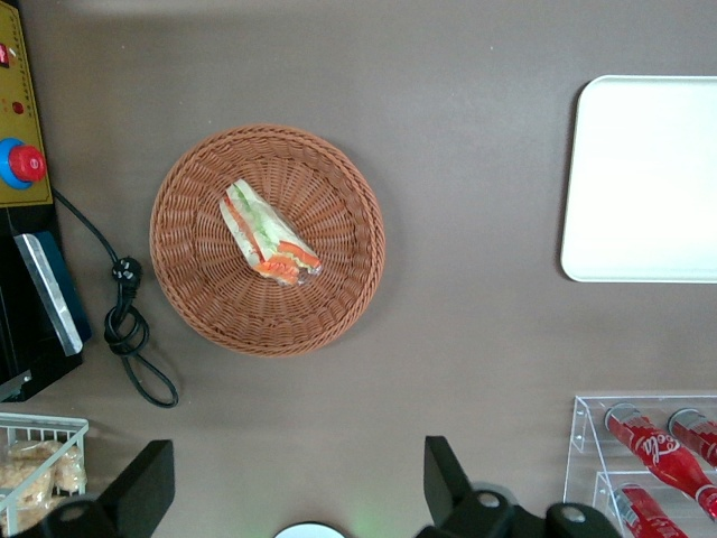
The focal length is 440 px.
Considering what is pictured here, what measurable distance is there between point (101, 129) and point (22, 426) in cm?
44.5

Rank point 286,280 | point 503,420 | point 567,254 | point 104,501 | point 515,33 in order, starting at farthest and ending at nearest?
point 503,420 → point 567,254 → point 515,33 → point 286,280 → point 104,501

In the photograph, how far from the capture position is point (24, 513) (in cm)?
60.2

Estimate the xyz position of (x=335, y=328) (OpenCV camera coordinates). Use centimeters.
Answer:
(-3.4, 7.1, 56.7)

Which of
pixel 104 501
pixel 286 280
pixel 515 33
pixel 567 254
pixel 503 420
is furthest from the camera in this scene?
pixel 503 420

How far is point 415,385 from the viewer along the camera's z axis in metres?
0.639

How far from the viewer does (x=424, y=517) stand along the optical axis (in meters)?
0.686

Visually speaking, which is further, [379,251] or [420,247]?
[420,247]

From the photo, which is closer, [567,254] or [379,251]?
[379,251]

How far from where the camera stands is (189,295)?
570 millimetres

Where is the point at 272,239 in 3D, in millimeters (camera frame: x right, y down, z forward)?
(-97, -38, 474)

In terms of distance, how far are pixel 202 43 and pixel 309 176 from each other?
212mm

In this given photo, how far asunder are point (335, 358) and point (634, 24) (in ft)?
1.910

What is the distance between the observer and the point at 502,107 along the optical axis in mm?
559

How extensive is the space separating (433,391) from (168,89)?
1.801 feet

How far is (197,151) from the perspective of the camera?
52.4 centimetres

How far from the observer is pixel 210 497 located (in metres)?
0.678

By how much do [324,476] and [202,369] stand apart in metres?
0.250

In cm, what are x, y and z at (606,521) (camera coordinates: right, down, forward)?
(5.5, 5.5, 9.7)

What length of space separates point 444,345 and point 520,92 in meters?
0.354

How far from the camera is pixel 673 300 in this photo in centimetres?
61.2

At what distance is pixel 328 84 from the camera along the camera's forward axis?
55.4 centimetres

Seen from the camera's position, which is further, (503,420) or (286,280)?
(503,420)
